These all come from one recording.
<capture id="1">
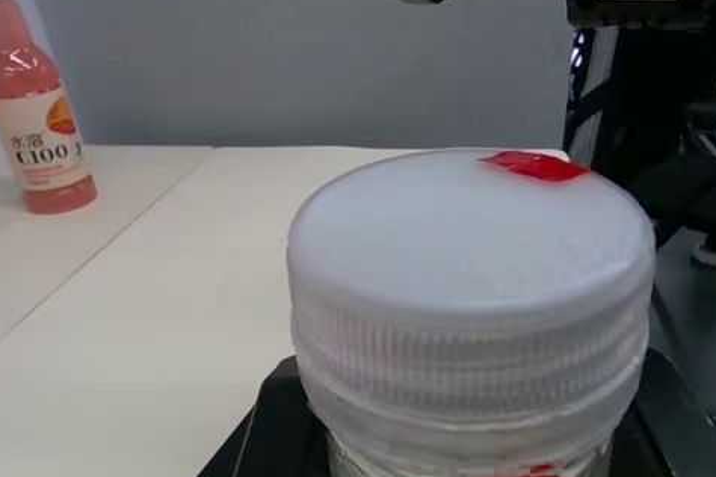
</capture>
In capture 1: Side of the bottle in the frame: left.
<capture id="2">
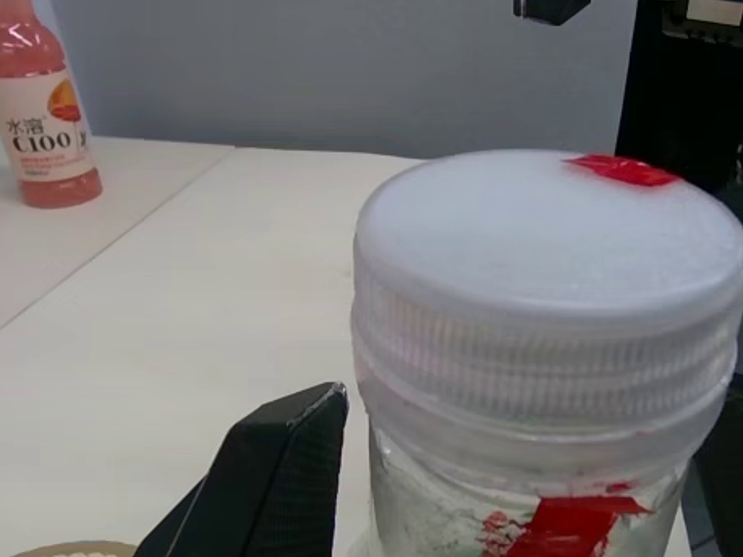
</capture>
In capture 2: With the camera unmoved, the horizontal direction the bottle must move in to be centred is right.
